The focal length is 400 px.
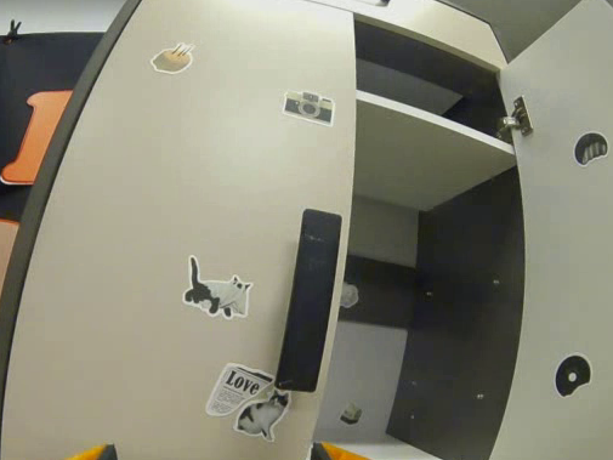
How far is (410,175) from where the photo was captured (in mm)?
546

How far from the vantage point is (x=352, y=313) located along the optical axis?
2.059 ft

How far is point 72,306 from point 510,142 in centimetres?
54.5

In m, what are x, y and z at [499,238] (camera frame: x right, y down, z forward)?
(0.259, 0.008, 0.472)

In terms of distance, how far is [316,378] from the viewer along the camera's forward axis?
0.854 ft

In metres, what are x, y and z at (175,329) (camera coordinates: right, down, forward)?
(-0.098, 0.086, 0.274)

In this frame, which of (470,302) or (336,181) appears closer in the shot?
(336,181)

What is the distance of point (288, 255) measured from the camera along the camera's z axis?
0.315m

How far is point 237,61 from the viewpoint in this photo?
14.38 inches

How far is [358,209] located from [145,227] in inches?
17.12

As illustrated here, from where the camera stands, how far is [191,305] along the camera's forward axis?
0.927ft

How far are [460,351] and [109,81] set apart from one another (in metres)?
0.570

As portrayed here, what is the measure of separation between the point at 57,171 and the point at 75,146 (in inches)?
1.22

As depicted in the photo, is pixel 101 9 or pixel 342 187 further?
pixel 101 9

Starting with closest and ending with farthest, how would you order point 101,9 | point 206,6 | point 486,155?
point 206,6 < point 486,155 < point 101,9

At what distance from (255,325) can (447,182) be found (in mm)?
397

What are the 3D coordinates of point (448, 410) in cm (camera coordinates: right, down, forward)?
(21.9, 28.1, 47.7)

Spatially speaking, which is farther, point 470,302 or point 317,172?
point 470,302

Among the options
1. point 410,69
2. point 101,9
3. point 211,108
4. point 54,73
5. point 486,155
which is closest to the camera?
point 211,108

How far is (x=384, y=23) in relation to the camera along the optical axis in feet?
1.510

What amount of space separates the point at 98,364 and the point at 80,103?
0.269 m

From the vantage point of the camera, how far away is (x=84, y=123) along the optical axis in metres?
0.299

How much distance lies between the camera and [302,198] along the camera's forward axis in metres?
0.333
